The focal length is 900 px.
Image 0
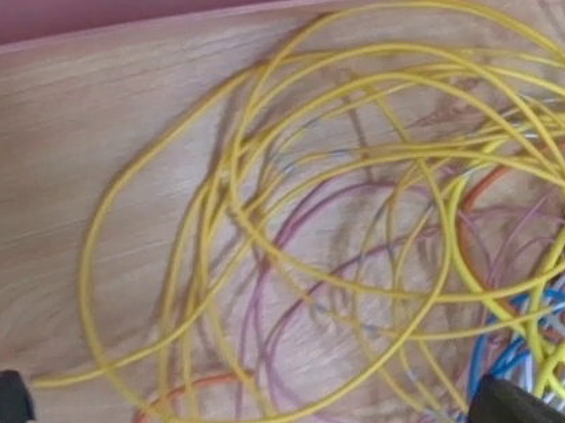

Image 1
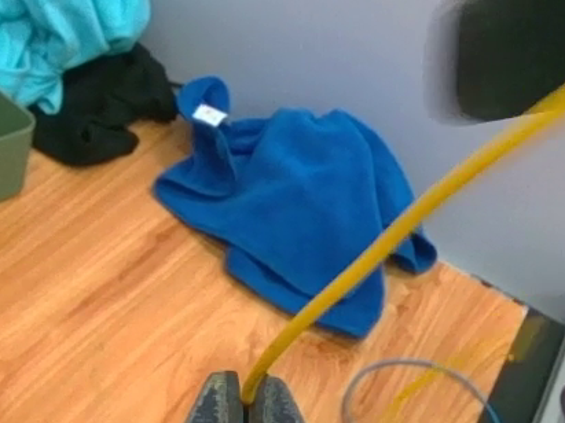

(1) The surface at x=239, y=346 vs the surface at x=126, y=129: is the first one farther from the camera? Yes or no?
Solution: No
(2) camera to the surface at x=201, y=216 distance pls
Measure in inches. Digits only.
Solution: 26.2
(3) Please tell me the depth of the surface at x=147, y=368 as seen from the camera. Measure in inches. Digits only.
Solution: 21.6
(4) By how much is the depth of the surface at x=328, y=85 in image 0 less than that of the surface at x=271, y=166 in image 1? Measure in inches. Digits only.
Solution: 17.2
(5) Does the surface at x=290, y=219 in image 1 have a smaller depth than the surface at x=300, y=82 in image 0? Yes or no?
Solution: No
